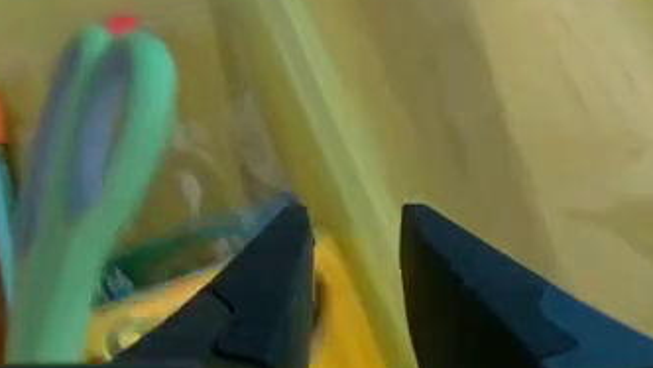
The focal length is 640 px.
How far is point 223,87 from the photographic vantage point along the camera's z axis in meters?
0.208

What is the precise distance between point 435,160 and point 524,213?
0.103ft

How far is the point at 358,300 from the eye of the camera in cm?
16.6

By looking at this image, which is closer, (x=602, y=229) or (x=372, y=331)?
(x=372, y=331)

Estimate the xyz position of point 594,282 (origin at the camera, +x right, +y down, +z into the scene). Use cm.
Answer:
(8.0, 2.9, 19.8)

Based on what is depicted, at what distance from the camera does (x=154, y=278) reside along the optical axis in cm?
17.8

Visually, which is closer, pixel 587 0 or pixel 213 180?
pixel 213 180

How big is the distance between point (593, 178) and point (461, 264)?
0.142m

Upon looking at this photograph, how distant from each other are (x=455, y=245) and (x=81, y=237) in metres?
0.089

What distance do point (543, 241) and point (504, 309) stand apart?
0.139 meters

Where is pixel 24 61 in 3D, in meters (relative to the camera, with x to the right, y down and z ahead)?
(-0.101, -0.041, 0.206)

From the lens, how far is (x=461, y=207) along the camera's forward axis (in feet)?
0.662

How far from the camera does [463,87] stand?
0.696 ft

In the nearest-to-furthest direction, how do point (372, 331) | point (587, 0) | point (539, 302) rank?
point (539, 302) → point (372, 331) → point (587, 0)

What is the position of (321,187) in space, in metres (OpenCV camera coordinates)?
(-0.002, 0.001, 0.201)

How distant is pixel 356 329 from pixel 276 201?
0.172 feet

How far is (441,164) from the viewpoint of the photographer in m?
0.205

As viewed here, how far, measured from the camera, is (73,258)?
0.469 feet

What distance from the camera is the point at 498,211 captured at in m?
0.202

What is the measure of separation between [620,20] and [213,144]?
0.481 feet

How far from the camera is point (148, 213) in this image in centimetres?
19.7

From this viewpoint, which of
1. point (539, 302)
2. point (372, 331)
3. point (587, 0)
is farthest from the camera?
point (587, 0)

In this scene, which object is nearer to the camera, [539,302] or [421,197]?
[539,302]
